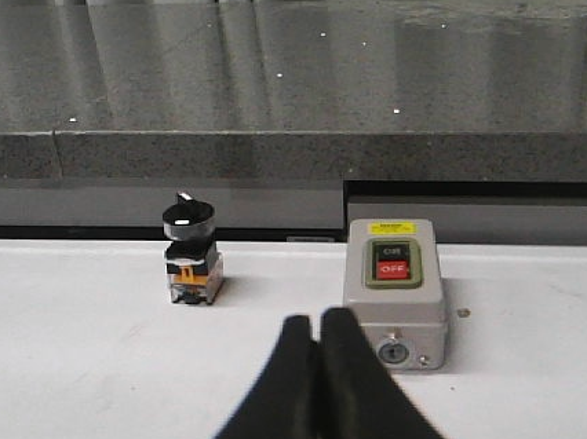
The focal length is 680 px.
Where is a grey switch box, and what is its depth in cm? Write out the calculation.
Location: (394, 296)
Endpoints: (345, 294), (443, 294)
Size in pixels = 443 - 345 = 98 px
Actual size ≈ 5.5 cm
Depth = focal length × actual size / size in pixels = 680 × 5.5 / 98 = 38.2 cm
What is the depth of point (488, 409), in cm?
36.6
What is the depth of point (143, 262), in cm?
52.2
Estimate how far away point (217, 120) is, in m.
0.53
